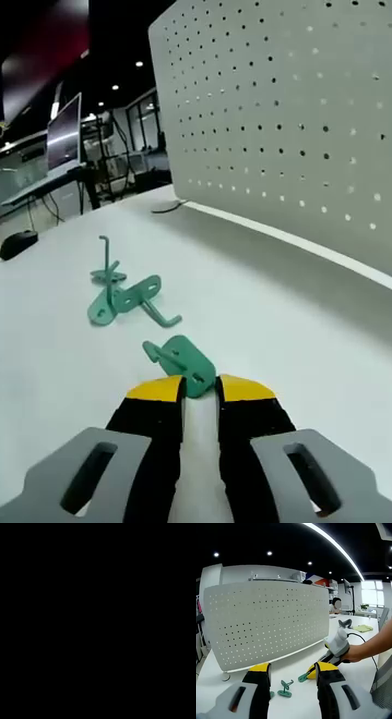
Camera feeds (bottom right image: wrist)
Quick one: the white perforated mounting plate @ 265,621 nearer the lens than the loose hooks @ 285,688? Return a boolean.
false
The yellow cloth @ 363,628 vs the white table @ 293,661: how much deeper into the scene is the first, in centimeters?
32.3
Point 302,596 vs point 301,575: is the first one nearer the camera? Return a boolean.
true
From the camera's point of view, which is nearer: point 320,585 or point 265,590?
point 265,590
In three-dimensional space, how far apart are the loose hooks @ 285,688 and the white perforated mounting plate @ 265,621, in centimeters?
26.8
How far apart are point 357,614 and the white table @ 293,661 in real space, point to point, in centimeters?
338.1
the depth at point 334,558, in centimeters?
257.2
